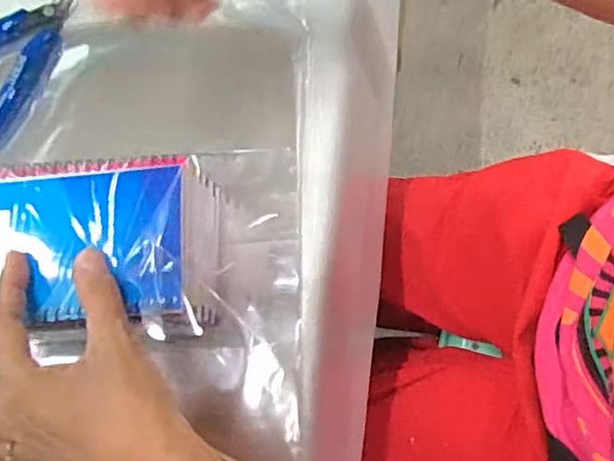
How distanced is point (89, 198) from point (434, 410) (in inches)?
13.36

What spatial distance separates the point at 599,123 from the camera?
3.802 feet

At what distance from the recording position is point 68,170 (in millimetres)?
380

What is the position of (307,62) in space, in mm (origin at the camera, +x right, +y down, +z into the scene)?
(2, -111, 426)

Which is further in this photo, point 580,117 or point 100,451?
point 580,117

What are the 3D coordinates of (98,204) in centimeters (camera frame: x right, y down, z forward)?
(-11.2, -1.4, 36.7)

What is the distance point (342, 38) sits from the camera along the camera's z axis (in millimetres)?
433

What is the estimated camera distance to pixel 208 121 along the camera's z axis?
0.477 m

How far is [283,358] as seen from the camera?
38.5 cm

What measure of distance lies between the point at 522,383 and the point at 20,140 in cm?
41.2

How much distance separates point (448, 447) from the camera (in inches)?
20.90

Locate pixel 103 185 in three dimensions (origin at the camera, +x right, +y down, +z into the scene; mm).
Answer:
(-110, -24, 370)

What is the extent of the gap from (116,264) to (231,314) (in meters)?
0.074

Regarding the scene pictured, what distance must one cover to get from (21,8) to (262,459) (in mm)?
356

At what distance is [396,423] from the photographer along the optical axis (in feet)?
1.790

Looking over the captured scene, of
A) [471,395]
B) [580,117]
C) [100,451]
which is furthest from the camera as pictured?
[580,117]

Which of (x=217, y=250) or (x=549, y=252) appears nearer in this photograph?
(x=217, y=250)

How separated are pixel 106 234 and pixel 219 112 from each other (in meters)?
0.152

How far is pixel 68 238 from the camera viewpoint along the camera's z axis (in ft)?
1.201

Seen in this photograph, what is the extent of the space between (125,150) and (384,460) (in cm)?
33.4

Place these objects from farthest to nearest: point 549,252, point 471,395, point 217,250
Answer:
point 471,395 > point 549,252 > point 217,250

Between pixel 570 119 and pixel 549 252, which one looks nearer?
pixel 549 252

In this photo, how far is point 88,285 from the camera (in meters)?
0.349
